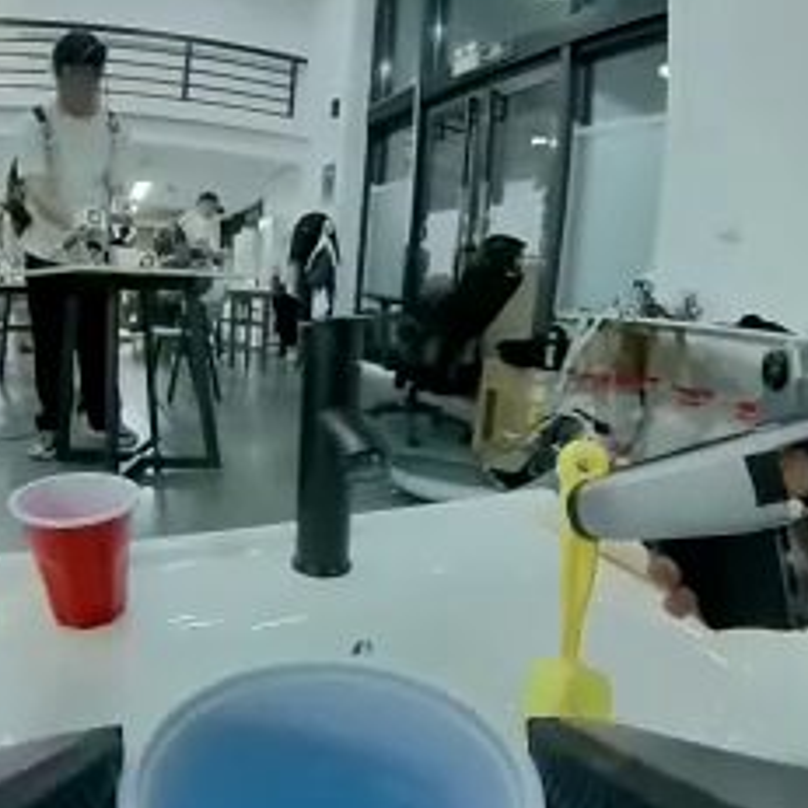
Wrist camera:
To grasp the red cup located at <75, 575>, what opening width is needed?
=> It measures about 55 mm.
